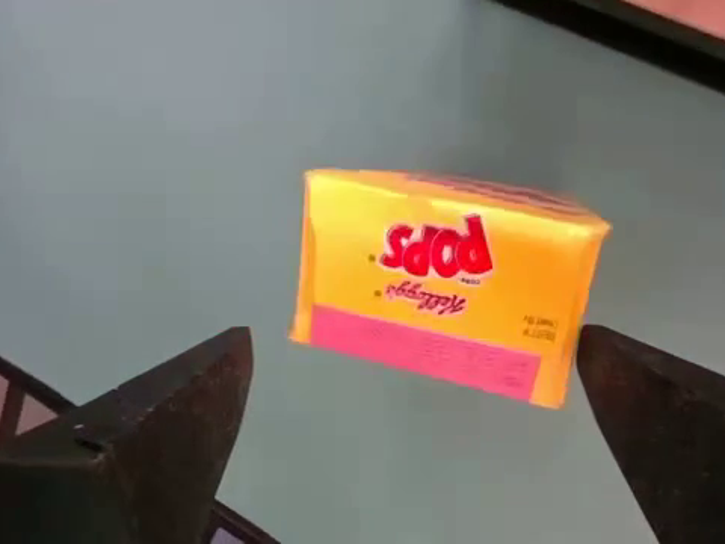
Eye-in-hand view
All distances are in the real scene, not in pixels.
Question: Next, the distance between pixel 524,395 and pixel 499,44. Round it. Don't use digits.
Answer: Sixteen centimetres.

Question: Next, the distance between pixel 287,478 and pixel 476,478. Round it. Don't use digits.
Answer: Eleven centimetres.

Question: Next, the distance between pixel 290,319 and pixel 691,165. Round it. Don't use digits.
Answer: Twenty centimetres.

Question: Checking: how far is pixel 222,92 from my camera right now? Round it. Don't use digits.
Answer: Twenty-five centimetres.

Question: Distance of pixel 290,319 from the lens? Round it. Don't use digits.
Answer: Twenty-seven centimetres.

